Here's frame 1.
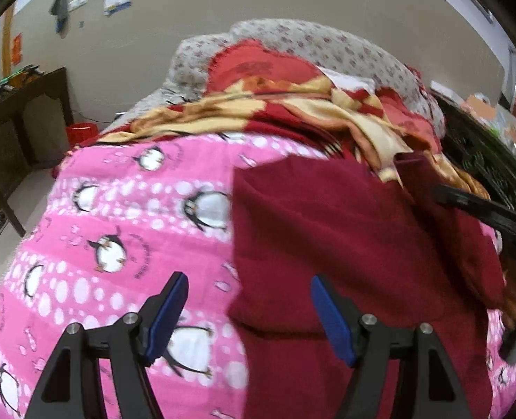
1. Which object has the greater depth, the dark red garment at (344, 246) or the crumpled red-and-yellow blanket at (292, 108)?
The crumpled red-and-yellow blanket.
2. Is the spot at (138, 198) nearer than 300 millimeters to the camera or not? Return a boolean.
True
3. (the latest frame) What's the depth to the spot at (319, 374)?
128 millimeters.
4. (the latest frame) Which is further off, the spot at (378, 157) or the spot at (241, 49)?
The spot at (241, 49).
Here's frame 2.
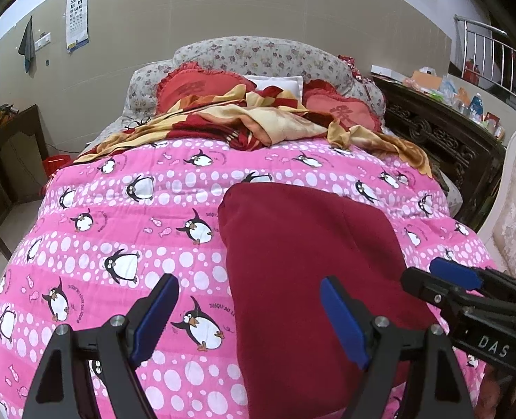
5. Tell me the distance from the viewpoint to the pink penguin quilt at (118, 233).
259 millimeters.
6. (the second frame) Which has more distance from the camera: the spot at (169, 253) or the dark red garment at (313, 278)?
The spot at (169, 253).
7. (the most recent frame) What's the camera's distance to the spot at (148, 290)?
212 millimeters.
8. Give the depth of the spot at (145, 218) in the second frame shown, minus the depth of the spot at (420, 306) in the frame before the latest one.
135 millimeters.
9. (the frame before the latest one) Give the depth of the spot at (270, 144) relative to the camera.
281 millimeters.
